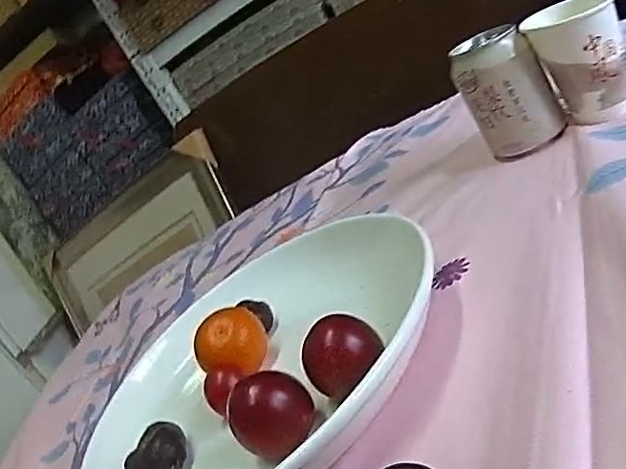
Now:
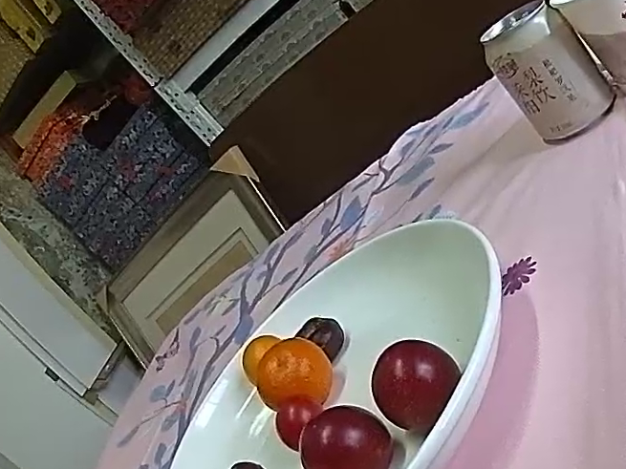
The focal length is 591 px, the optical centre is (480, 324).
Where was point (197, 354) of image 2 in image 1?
[136, 322]
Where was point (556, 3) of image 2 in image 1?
[524, 29]
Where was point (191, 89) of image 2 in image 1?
[166, 66]
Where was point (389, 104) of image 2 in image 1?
[357, 106]
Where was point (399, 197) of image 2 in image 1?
[351, 194]
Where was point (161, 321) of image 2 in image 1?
[101, 292]
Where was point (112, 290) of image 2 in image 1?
[58, 256]
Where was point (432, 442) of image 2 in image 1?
[349, 406]
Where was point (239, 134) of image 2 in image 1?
[205, 117]
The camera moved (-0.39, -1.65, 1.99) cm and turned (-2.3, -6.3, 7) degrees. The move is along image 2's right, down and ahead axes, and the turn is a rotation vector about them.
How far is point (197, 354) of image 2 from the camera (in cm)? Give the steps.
Same point in image 1: (136, 322)
Lens distortion: too large to triangulate
Estimated depth ~ 56.8 cm
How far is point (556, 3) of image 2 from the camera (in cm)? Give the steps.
Same point in image 1: (524, 29)
Lens distortion: too large to triangulate
Estimated depth ~ 33.8 cm
